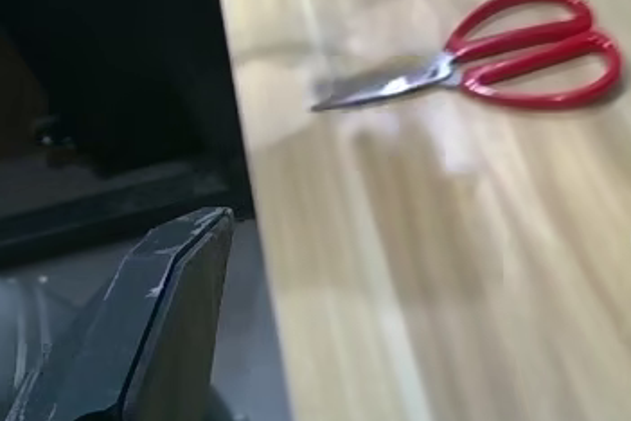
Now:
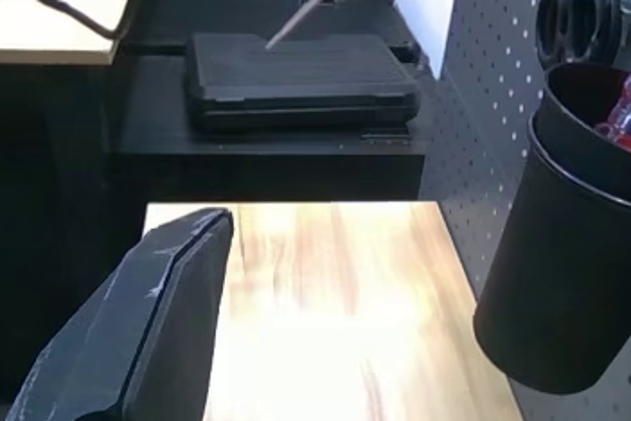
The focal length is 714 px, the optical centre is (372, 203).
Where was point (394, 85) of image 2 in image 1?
out of view
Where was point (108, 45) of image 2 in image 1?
out of view
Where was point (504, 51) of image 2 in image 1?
out of view
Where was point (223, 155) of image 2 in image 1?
out of view
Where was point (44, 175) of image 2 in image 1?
out of view
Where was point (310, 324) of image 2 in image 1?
out of view
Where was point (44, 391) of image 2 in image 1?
on the gripper
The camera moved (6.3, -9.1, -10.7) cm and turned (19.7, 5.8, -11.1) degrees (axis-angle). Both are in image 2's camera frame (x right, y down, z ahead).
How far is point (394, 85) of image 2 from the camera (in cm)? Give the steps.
In image 1: out of view, so can't triangulate
Depth by eye: about 107.9 cm
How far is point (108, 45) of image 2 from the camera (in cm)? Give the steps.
In image 1: out of view, so can't triangulate
Depth by eye: about 68.6 cm
